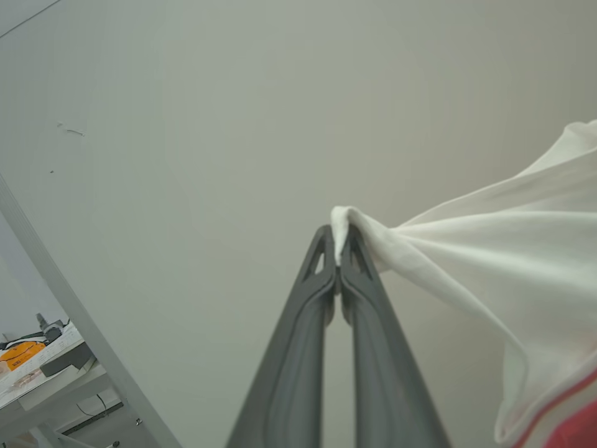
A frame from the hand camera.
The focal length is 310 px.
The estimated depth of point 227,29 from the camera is 33.5 centimetres.
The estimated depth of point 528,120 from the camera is 36.9 centimetres.
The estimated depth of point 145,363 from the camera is 39.6 centimetres.
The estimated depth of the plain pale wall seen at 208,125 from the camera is 35.2 centimetres.
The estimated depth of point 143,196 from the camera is 36.9 centimetres.
